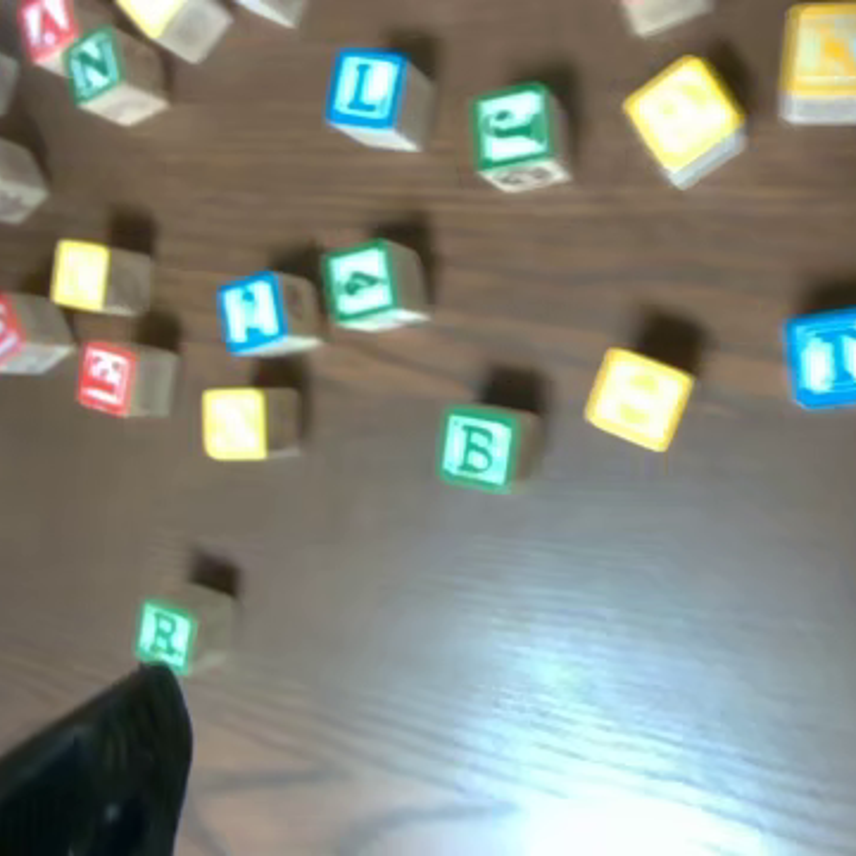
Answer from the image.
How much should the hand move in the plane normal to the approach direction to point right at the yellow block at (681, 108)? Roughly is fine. right by 0.05 m, then up by 0.06 m
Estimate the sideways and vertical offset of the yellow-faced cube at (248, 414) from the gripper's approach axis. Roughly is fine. left by 0.12 m, then down by 0.06 m
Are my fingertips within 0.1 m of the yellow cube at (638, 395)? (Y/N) N
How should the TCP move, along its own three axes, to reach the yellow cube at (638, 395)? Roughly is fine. right by 0.04 m, then down by 0.04 m, then forward by 0.19 m
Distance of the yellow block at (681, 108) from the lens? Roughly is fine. around 0.27 m
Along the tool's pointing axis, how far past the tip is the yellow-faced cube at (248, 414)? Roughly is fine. around 0.23 m
